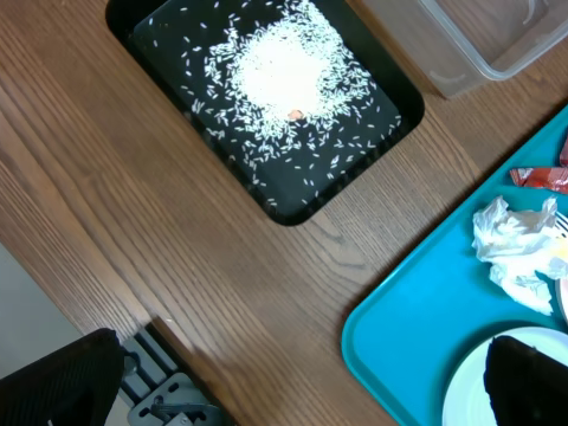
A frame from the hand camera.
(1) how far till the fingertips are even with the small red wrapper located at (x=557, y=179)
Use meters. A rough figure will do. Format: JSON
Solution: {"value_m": 0.30}
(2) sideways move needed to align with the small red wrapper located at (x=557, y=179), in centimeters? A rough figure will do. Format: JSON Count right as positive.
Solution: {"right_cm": 26}
